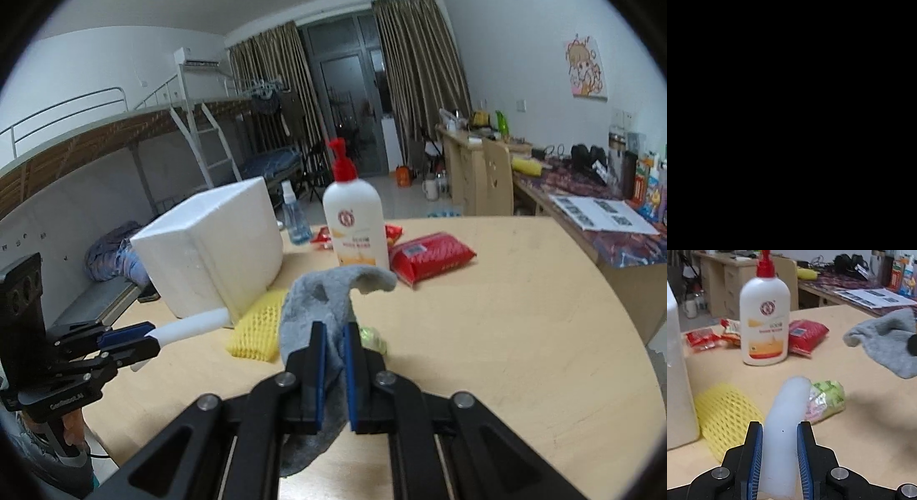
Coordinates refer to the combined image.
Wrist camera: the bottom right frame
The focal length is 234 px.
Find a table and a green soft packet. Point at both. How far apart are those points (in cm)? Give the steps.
Table: pixel (890, 445), depth: about 25.6 cm
Green soft packet: pixel (826, 400), depth: about 28.9 cm
Gap in the image plane: about 9.7 cm
Depth gap = 28.9 - 25.6 = 3.3 cm
Straight-line distance = sqrt(gap in the image plane^2 + depth gap^2) = sqrt(9.7^2 + 3.3^2) = 10.2 cm
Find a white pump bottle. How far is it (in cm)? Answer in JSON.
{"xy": [764, 321], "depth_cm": 35.2}
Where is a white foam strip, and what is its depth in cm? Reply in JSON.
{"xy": [785, 438], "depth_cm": 12.8}
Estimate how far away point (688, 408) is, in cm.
22.6
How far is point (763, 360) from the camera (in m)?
0.390
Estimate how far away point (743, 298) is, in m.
0.334
